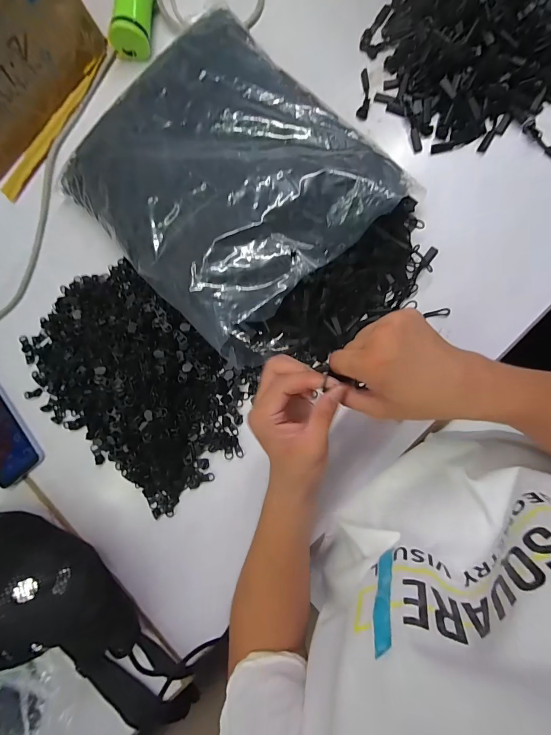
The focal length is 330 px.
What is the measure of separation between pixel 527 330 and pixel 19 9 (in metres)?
0.662

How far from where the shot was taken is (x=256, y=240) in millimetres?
328

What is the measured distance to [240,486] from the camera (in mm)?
405

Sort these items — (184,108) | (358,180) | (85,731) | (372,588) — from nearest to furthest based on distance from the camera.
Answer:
(372,588) → (358,180) → (184,108) → (85,731)

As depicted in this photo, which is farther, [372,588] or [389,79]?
[389,79]

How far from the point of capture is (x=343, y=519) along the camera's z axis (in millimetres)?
358

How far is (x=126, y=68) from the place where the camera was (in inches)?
17.75

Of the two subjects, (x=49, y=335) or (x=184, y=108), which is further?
(x=49, y=335)

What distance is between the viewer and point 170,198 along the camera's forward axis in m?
0.347

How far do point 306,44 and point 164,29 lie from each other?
19.8 cm

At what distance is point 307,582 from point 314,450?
17.3 centimetres

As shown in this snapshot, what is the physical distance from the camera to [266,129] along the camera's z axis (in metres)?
0.355

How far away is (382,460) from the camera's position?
38.0 centimetres

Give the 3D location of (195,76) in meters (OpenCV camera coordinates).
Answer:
(-0.090, -0.325, 0.370)

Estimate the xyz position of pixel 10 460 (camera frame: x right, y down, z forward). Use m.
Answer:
(-0.362, 0.128, 0.445)

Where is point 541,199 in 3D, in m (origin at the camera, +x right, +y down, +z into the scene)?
(0.293, -0.185, 0.377)

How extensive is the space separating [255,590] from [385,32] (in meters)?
0.647

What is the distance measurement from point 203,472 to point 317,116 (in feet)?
1.401

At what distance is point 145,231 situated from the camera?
359mm

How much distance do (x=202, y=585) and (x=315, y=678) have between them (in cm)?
18.2

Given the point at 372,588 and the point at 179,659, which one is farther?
the point at 179,659

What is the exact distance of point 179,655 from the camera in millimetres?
383

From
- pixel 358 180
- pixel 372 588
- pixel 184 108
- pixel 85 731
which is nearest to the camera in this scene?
pixel 372 588
